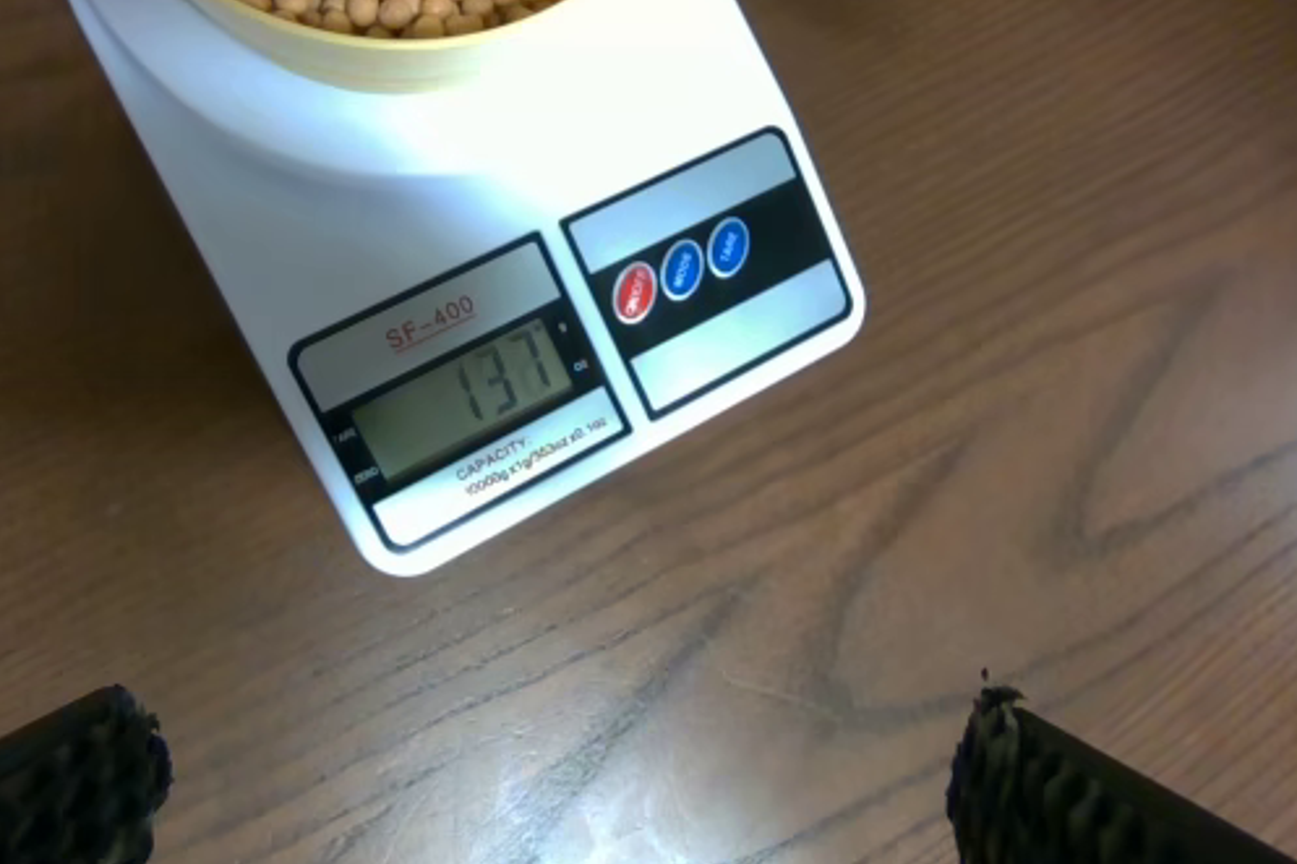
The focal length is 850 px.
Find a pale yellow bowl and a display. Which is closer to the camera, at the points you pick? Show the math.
Pale yellow bowl: pixel (298, 43), depth ≈ 15.8 cm
Display: pixel (450, 408), depth ≈ 20.4 cm
Comparison: 15.8 < 20.4
Closer: pale yellow bowl
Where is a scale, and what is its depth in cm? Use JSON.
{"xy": [525, 257], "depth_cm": 20.7}
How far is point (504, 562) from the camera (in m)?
0.223
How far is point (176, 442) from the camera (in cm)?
20.7
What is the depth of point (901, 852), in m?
0.242
